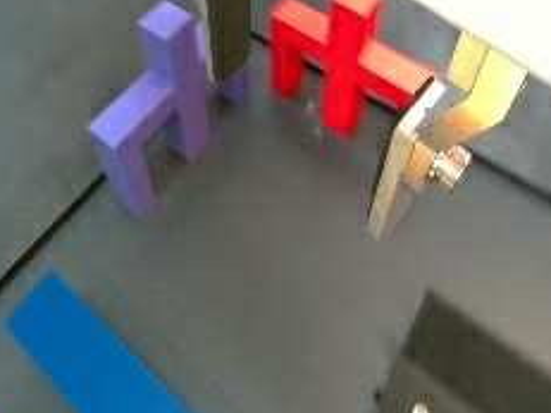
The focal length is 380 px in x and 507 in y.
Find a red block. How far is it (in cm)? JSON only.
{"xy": [337, 53], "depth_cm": 32.0}
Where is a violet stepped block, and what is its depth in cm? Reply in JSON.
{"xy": [153, 113], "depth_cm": 29.0}
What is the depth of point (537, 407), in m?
0.22
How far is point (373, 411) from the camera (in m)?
0.25
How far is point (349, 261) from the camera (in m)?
0.30
